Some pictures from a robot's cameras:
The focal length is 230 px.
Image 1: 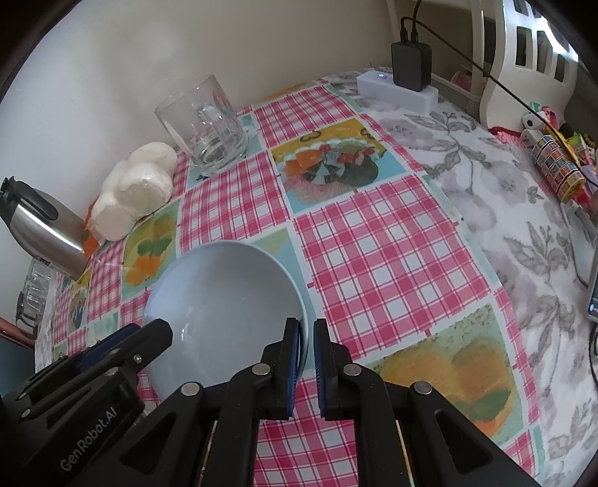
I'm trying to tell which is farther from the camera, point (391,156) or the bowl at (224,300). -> Point (391,156).
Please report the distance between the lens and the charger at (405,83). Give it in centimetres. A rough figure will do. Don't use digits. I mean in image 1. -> Twenty centimetres.
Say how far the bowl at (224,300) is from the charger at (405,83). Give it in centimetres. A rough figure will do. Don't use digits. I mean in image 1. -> Thirty-two centimetres.
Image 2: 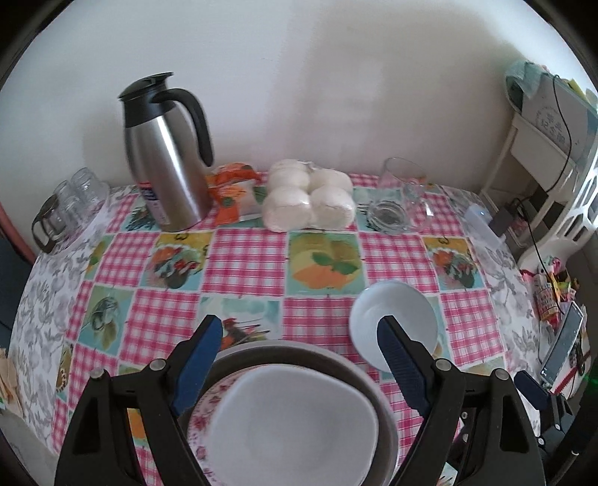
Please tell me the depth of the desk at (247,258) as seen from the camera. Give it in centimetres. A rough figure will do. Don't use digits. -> Thirty-five centimetres.
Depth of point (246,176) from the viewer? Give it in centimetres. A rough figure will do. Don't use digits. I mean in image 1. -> Twenty-four centimetres.
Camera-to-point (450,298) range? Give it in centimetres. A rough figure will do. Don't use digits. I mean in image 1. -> Fourteen centimetres.
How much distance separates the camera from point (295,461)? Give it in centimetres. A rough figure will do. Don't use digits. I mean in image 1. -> Twelve centimetres.
